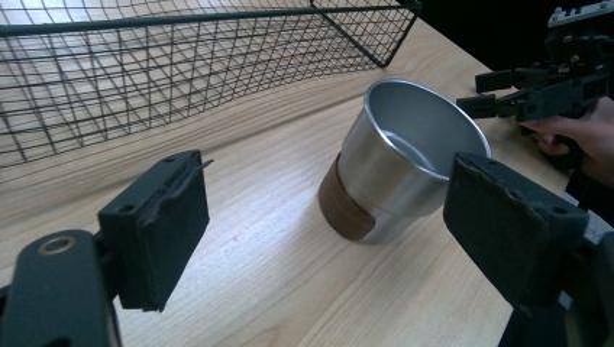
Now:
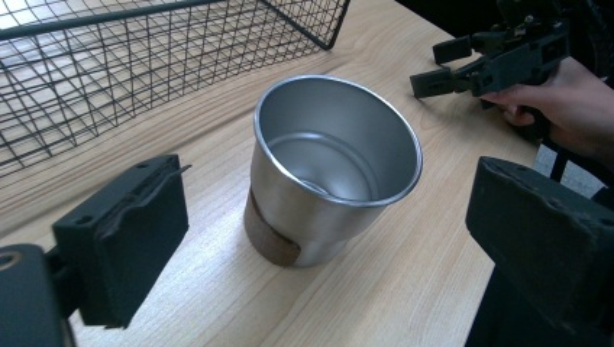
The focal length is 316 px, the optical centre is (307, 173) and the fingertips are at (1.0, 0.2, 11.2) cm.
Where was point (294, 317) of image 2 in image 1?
[361, 283]
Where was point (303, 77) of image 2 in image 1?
[394, 81]
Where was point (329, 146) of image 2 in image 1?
[400, 144]
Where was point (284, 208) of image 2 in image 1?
[374, 177]
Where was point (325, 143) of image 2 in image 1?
[396, 141]
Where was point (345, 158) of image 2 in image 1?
[411, 156]
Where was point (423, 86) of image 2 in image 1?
[469, 108]
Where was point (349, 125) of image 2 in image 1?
[421, 127]
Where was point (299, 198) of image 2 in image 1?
[392, 166]
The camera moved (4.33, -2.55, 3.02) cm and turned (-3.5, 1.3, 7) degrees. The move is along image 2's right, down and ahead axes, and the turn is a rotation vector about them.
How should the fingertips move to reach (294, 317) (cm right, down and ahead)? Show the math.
In image 1: (361, 283)
Lens distortion: small
Without the rotation = (361, 283) rotated by (3.5, -1.3, -7) degrees = (364, 255)
Parallax in x = 364 - 294 = 70 px
Pixels from centre = 364 - 307 = 57 px
Depth = (focal length × move right - pixels from centre × move ahead) / parallax = (316 × 4.33 - 57 × 3.02) / 70 = (1368.28 - 172.14) / 70 = 1196.14 / 70 = 17.1 cm
Right of the camera = (x - centre x) × depth / focal length = (294 - 307) × 17.1 / 316 = -0.7 cm
Down from the camera = (y - centre y) × depth / focal length = (317 - 173) × 17.1 / 316 = 7.8 cm
From the fingertips = (right, down, depth) - fingertips = (-0.7, 7.8, 17.1) - (1.0, 0.2, 11.2) = (-1.7, 7.6, 5.9) cm
Between the fingers? no
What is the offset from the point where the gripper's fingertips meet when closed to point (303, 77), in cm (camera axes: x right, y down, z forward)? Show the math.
In image 1: (394, 81)
Lens distortion: small
Without the rotation = (394, 81) rotated by (3.5, -1.3, -7) degrees = (375, 51)
Parallax in x = 375 - 303 = 72 px
Pixels from centre = 375 - 307 = 68 px
Depth = (focal length × move right - pixels from centre × move ahead) / parallax = (316 × 4.33 - 68 × 3.02) / 72 = (1368.28 - 205.36) / 72 = 1162.92 / 72 = 16.2 cm
Right of the camera = (x - centre x) × depth / focal length = (303 - 307) × 16.2 / 316 = -0.2 cm
Down from the camera = (y - centre y) × depth / focal length = (77 - 173) × 16.2 / 316 = -4.9 cm
From the fingertips = (right, down, depth) - fingertips = (-0.2, -4.9, 16.2) - (1.0, 0.2, 11.2) = (-1.2, -5.1, 5.0) cm
Between the fingers? no
